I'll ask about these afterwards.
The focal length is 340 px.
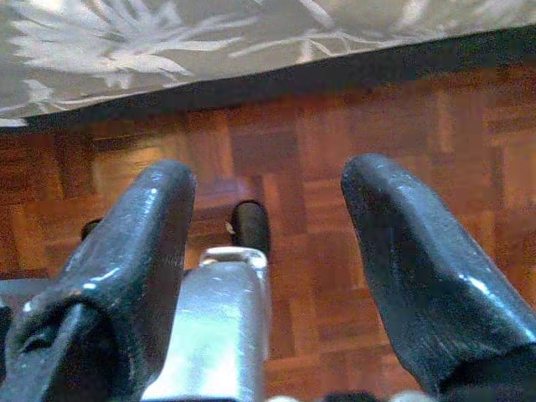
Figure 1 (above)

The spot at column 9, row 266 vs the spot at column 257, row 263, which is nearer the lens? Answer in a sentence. Pretty sure it's the spot at column 257, row 263.
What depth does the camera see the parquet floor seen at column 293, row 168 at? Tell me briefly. 650mm or so.
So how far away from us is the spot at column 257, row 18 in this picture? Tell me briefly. 304mm, roughly.
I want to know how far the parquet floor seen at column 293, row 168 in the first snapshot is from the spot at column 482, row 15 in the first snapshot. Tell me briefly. About 364mm, straight-line.
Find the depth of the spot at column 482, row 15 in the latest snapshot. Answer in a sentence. The spot at column 482, row 15 in the latest snapshot sits about 390mm away.
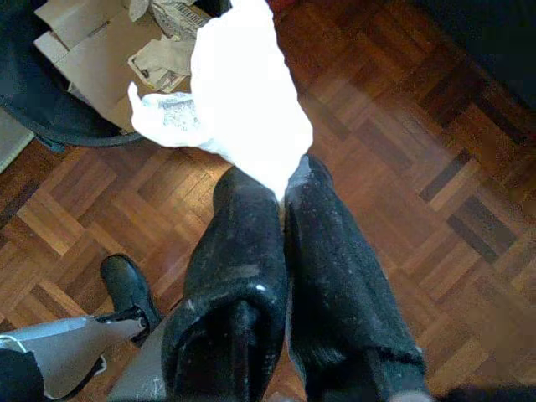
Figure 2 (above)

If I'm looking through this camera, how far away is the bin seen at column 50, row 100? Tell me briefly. Around 462mm.
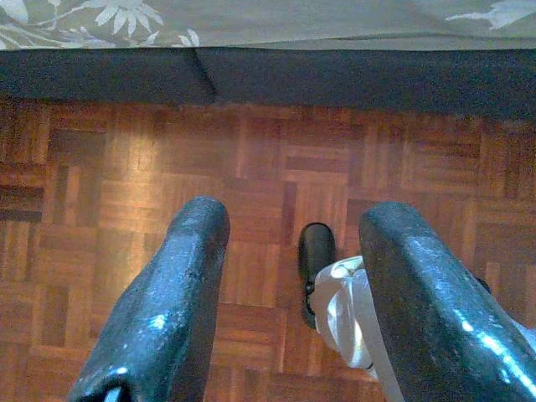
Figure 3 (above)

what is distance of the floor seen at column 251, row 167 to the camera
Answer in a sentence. Its depth is about 695mm.
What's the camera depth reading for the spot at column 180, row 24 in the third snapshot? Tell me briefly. Roughly 395mm from the viewpoint.
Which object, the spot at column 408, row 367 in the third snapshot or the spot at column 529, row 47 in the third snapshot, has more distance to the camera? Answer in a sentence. The spot at column 529, row 47 in the third snapshot lies farther out.
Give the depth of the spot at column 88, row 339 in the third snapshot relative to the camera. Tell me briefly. Estimated at 710mm.
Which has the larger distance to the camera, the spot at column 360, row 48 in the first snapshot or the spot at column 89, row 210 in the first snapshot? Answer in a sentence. The farther one is the spot at column 89, row 210 in the first snapshot.
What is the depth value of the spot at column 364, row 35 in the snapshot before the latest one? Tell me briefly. Somewhere near 645mm.
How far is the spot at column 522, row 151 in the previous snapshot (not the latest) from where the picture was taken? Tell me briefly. Around 653mm.
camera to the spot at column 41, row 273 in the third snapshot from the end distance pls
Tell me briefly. Looks like 673mm.
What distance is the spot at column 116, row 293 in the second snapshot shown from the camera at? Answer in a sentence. I'd estimate 637mm.
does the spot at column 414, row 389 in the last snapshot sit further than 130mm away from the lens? no
